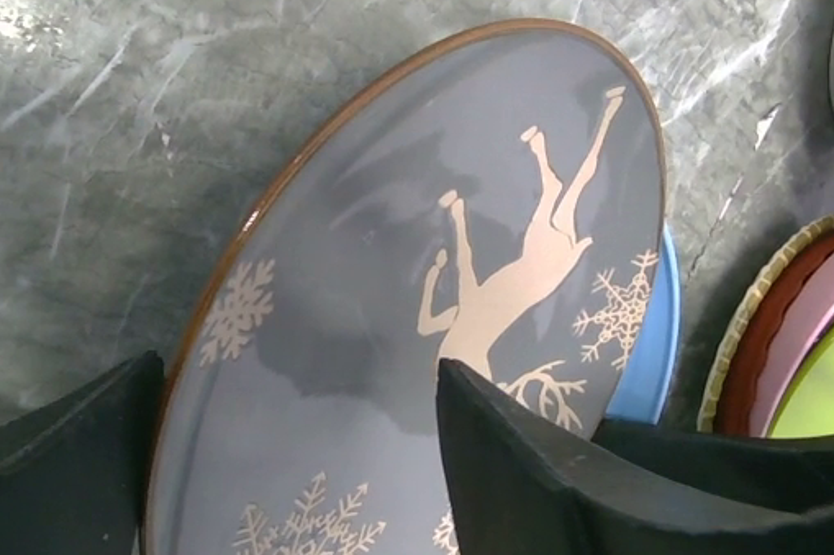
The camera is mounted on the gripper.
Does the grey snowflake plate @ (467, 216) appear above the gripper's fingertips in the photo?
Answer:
yes
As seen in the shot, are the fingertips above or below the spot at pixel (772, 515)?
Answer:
above
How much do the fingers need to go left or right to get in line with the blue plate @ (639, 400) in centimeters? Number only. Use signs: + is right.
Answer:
14.0
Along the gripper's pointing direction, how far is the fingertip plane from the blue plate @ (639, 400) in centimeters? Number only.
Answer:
5.9
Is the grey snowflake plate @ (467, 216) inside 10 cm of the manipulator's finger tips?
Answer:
yes
